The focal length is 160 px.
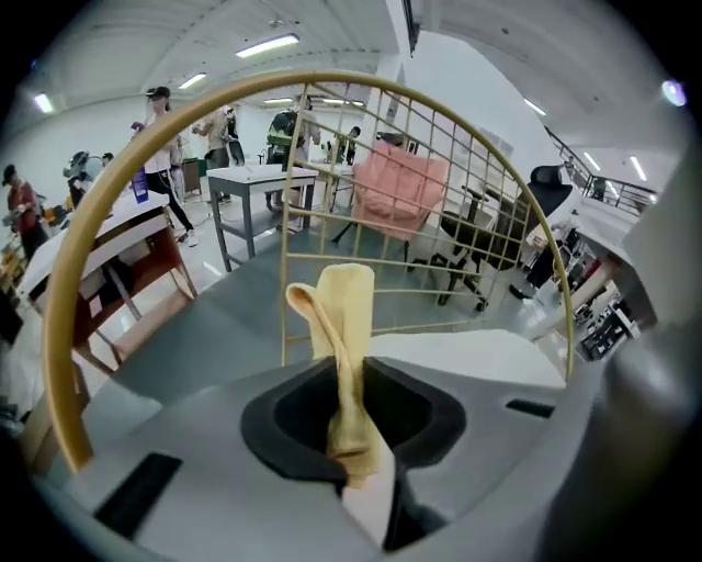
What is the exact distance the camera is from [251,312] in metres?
0.653

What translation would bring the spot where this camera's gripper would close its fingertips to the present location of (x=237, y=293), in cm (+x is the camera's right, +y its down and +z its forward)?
(-55.1, 3.1, 59.1)

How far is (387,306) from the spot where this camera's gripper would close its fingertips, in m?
0.832

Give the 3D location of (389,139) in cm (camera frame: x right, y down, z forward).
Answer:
(44.4, -152.6, 150.3)

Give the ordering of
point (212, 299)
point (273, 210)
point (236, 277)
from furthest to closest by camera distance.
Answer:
point (273, 210)
point (236, 277)
point (212, 299)

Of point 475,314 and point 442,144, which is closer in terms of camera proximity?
point 475,314

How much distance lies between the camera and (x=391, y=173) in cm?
127.6

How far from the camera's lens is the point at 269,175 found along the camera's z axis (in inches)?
30.97

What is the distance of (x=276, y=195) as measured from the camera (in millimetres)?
1345

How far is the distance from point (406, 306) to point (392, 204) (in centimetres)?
65.5

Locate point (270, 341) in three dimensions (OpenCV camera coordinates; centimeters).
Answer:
(-31.1, 25.7, 57.9)

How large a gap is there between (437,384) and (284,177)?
1.117 metres

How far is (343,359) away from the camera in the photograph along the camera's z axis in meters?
0.099

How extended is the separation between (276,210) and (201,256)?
86.6 centimetres

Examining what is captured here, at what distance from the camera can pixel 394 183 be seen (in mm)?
1272

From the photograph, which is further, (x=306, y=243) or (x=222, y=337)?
(x=306, y=243)

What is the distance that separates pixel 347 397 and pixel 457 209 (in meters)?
2.930

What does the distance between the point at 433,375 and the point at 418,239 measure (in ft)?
6.454

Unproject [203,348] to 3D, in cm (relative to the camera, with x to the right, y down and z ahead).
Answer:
(-55.6, 27.5, 47.0)

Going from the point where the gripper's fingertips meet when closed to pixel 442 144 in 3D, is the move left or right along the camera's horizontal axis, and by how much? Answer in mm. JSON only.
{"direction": "right", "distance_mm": 1562}

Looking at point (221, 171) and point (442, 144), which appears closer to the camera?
point (221, 171)

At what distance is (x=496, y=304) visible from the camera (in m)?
1.235

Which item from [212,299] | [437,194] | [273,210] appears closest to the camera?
[212,299]

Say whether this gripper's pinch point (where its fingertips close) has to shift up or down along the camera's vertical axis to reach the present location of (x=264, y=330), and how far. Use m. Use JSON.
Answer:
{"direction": "down", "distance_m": 0.170}

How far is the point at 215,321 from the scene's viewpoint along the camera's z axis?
1.861 ft

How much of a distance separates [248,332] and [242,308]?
126 millimetres

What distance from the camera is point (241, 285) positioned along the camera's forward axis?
2.442 ft
